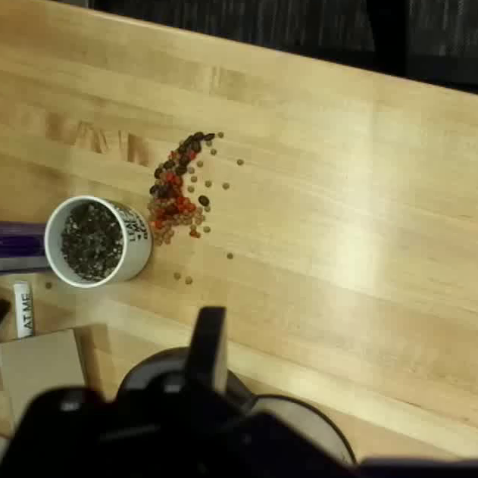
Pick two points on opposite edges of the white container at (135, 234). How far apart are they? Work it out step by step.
Physical size ≈ 9.2 cm
Edge pixels: (45, 241), (151, 241)
Size in pixels = 151 − 45 = 106 px
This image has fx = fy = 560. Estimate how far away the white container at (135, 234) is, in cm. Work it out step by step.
Depth = focal length × physical size / size in pixels = 560 × 9.2 / 106 = 48.6 cm
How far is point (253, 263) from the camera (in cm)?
50.8
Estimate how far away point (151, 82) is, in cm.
52.4
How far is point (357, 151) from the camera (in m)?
0.481
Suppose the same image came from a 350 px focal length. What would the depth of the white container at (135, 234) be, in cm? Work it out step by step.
Depth = focal length × physical size / size in pixels = 350 × 9.2 / 106 = 30.4 cm
